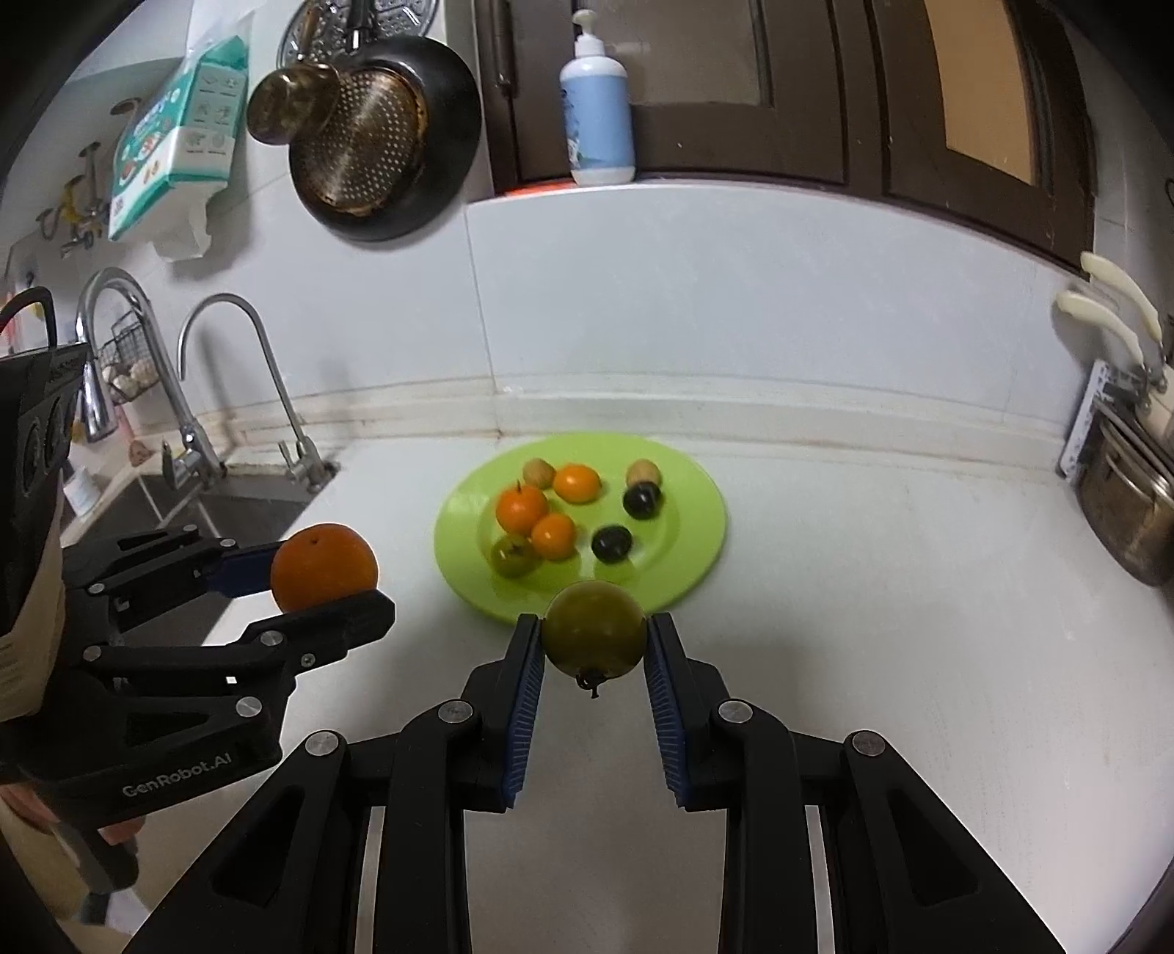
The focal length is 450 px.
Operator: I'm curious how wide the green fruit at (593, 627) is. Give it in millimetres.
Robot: 26 millimetres
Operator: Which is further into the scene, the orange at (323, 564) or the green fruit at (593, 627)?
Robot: the orange
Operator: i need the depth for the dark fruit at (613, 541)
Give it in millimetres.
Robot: 300 millimetres
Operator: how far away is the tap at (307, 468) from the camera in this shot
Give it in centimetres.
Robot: 44.3 centimetres
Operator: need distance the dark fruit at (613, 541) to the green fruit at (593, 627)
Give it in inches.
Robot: 7.7 inches
